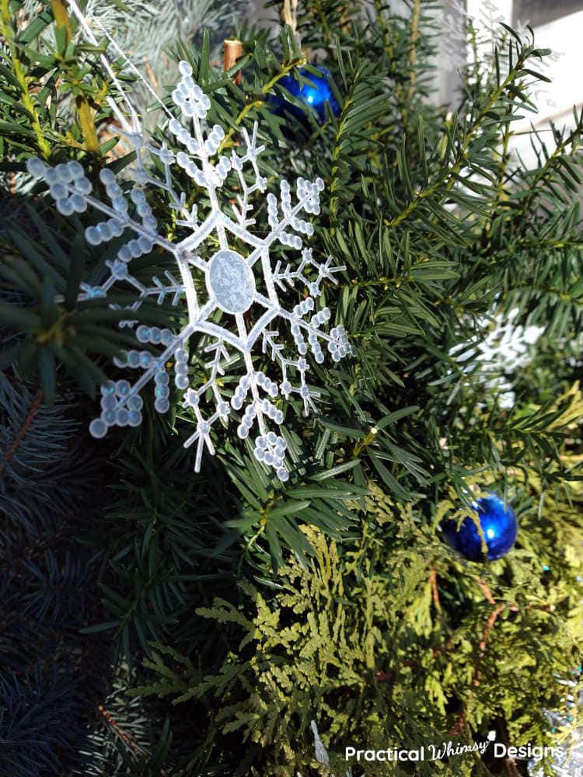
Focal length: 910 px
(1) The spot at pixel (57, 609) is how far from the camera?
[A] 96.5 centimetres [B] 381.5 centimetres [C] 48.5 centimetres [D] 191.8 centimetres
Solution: [C] 48.5 centimetres
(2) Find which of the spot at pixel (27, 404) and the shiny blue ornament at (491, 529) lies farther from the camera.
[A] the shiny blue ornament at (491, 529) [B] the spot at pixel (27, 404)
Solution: [A] the shiny blue ornament at (491, 529)
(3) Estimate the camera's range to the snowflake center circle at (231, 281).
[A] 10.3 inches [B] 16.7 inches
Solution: [B] 16.7 inches
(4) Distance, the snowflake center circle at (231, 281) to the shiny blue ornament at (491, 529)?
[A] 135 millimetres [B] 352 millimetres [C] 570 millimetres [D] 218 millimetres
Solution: [D] 218 millimetres
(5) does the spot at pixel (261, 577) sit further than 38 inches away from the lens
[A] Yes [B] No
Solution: [B] No
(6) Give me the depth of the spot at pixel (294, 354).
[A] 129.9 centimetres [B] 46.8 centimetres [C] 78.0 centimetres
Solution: [B] 46.8 centimetres
